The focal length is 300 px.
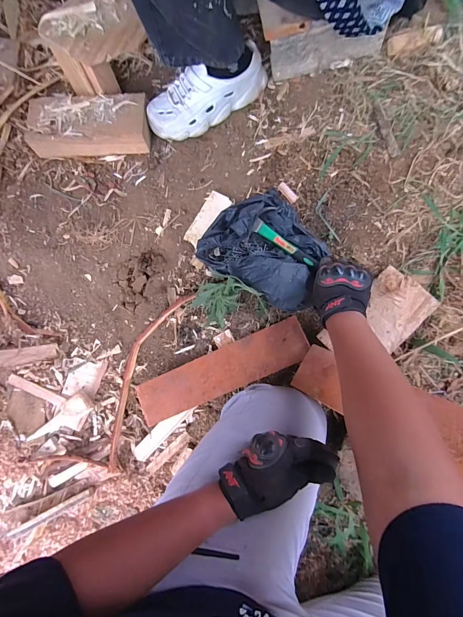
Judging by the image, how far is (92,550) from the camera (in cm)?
35.5

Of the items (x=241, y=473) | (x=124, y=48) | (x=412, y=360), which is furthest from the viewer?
(x=124, y=48)

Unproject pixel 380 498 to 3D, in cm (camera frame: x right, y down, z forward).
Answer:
(14.5, 18.5, 29.5)

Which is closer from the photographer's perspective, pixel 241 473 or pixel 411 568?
pixel 411 568

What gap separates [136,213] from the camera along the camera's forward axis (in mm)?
705

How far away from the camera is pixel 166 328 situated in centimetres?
71.5

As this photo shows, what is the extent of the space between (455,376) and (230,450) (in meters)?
0.431

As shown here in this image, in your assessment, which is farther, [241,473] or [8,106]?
[8,106]

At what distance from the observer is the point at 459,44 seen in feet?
1.950

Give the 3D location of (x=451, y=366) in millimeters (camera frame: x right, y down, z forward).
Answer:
(407, 107, 562)

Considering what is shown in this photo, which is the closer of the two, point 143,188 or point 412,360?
point 412,360

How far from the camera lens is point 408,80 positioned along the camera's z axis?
61.7 centimetres

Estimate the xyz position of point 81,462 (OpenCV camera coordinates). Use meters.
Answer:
(-0.364, 0.373, 0.737)

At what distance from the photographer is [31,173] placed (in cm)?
71.8

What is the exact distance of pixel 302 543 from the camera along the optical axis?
0.492 metres

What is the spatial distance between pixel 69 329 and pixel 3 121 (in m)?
0.521

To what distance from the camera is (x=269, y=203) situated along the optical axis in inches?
25.37

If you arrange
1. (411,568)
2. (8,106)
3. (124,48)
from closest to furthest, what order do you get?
(411,568), (124,48), (8,106)

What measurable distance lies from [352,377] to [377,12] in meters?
0.666

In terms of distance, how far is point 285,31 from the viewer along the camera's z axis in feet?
2.006

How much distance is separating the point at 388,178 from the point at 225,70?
0.402m

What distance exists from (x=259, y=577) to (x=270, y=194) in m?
0.655

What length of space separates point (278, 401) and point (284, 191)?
43.6 centimetres
